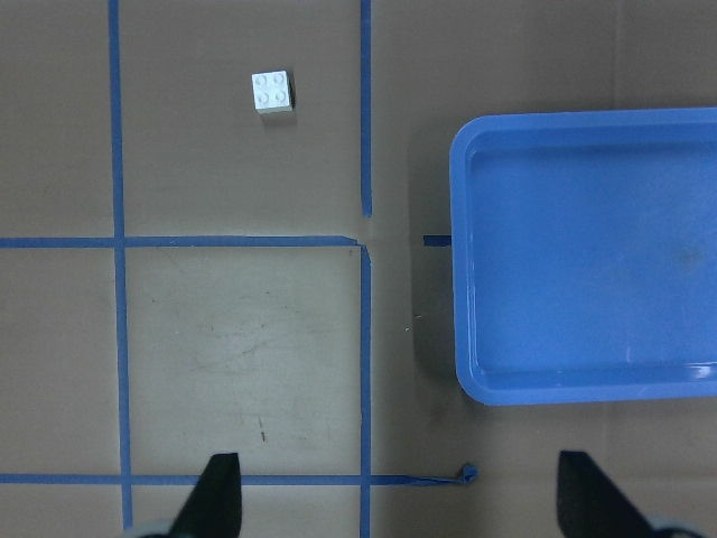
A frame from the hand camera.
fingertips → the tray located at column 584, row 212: 42 centimetres
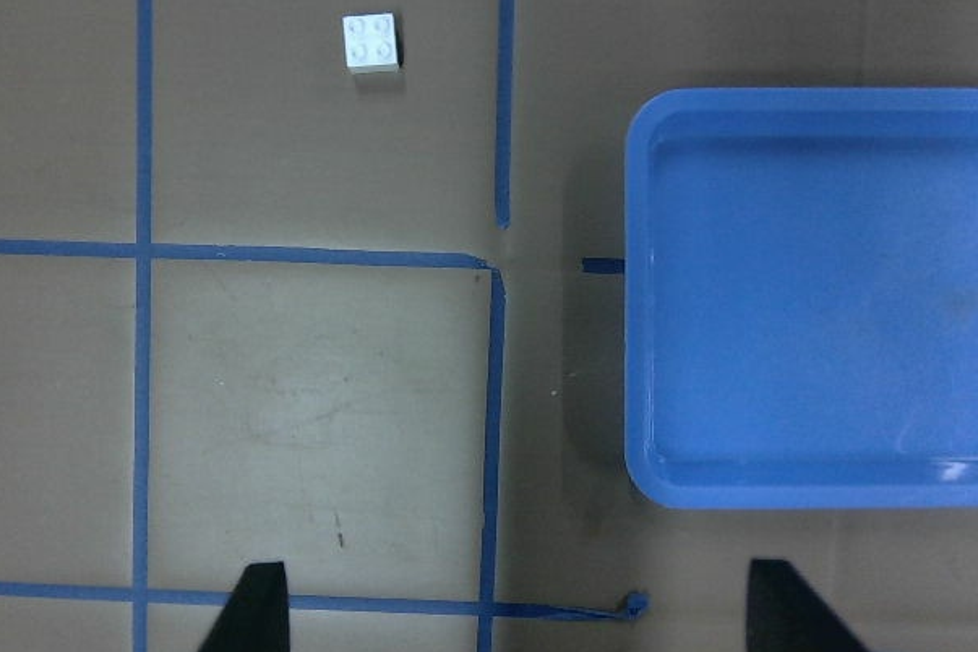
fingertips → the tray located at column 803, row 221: 42 centimetres
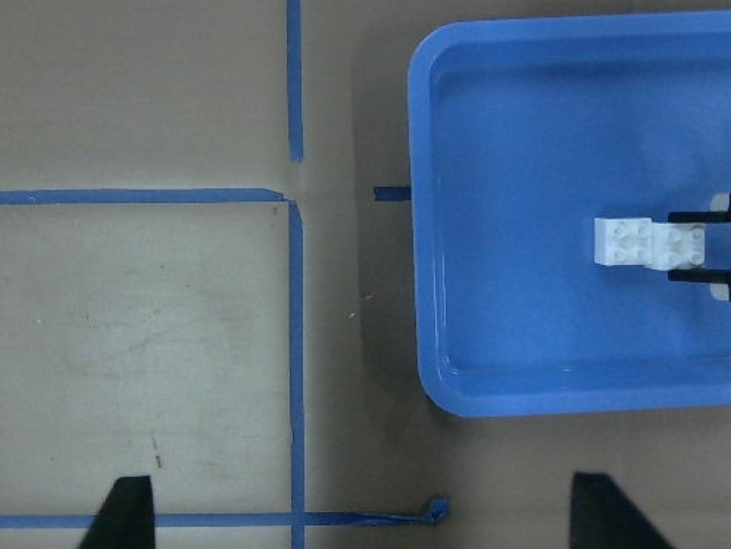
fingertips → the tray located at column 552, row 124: 39 centimetres
